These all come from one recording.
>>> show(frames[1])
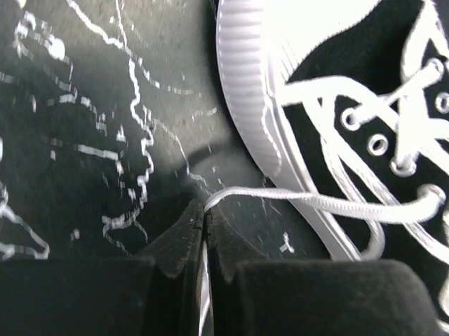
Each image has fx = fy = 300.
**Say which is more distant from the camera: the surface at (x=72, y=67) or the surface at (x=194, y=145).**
The surface at (x=194, y=145)

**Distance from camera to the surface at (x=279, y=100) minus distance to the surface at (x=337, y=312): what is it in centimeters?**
~9.1 centimeters

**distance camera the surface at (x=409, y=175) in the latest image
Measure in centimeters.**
~12.7 centimeters

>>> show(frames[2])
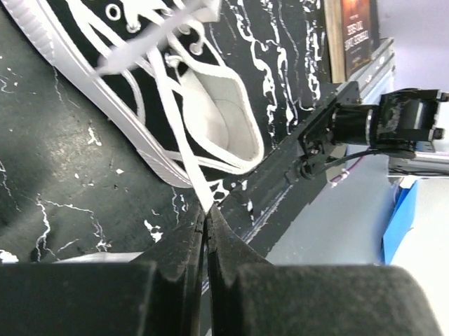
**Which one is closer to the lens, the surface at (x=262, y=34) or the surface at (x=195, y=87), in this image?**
The surface at (x=195, y=87)

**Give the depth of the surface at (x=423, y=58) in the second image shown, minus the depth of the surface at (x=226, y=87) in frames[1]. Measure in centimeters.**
49.2 centimeters

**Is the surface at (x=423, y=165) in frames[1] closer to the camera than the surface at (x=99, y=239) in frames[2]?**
Yes

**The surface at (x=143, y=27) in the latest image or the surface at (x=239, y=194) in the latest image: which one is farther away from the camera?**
The surface at (x=239, y=194) in the latest image

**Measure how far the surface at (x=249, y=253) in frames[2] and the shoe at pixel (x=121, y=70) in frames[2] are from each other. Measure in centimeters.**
~14.7 centimeters

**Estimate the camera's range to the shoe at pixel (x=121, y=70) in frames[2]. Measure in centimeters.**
~18.3 centimeters

